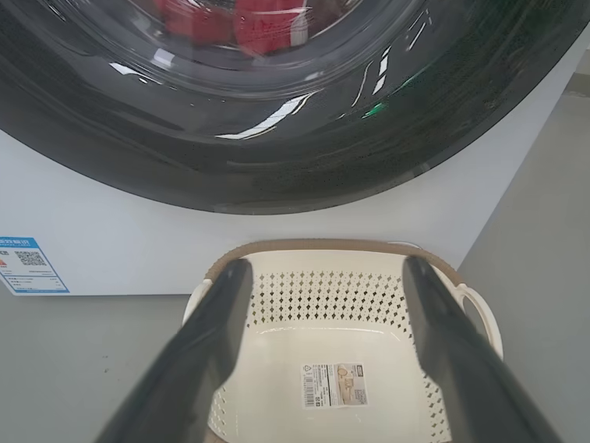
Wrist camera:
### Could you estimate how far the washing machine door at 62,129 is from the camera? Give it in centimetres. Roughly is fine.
31

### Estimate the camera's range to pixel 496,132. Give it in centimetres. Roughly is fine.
36

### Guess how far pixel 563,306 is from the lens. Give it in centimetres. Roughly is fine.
58

